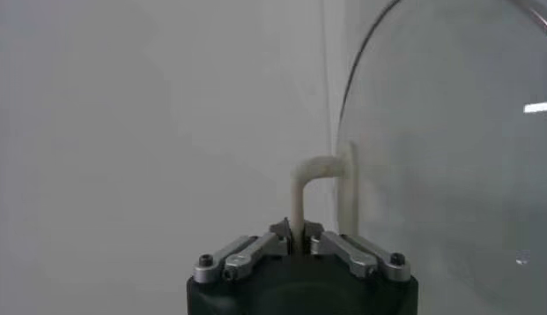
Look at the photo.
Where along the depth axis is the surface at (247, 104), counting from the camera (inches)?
20.7
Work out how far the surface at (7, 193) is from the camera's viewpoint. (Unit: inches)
19.7
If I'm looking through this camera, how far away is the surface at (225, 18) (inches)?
20.6
